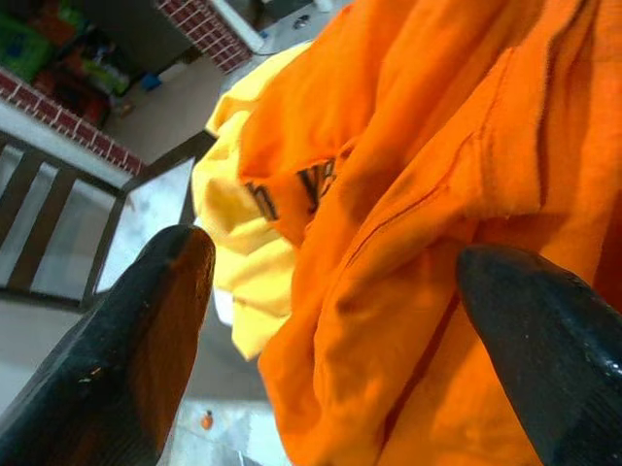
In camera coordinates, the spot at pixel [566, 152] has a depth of 4.2 inches.
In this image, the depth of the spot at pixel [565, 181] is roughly 4.2 inches.
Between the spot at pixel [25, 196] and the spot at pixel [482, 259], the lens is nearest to the spot at pixel [482, 259].
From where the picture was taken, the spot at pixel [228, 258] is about 11.5 inches away.
